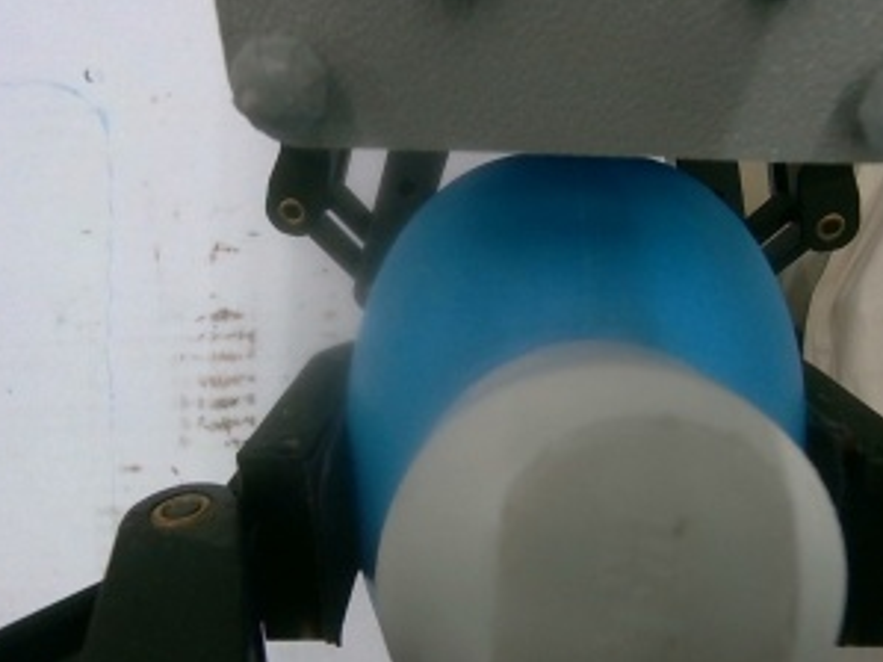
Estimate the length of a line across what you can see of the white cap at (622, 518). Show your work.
Actual span: about 4.3 cm
Edge pixels: (387, 521), (833, 517)
Span in pixels = sqrt((833 - 387)^2 + (521 - 517)^2) = 446 px
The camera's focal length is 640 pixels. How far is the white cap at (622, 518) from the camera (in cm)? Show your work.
Distance = focal length * actual span / span in pixels = 640 * 4.3 / 446 = 6.2 cm
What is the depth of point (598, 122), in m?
0.06
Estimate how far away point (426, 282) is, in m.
0.08
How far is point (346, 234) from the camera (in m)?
0.12
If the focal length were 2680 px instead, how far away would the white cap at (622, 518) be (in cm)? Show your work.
Distance = focal length * actual span / span in pixels = 2680 * 4.3 / 446 = 25.8 cm
